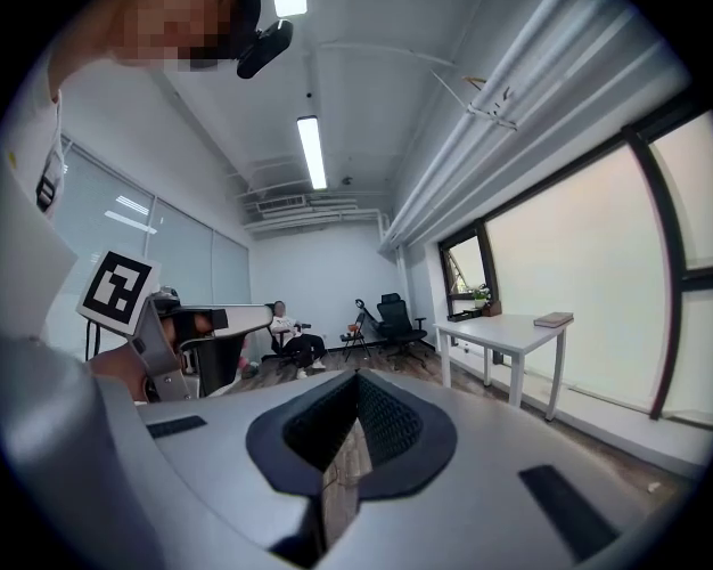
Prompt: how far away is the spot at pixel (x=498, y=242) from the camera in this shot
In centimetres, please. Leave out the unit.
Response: 153

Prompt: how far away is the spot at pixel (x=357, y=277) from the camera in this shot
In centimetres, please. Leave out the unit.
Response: 349

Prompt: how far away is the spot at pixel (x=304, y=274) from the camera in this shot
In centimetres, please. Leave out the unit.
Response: 343

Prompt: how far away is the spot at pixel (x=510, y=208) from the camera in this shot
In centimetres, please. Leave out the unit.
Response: 127

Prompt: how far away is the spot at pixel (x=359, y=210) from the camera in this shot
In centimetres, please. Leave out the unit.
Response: 317

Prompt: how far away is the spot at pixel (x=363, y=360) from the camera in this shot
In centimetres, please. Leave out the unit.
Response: 274

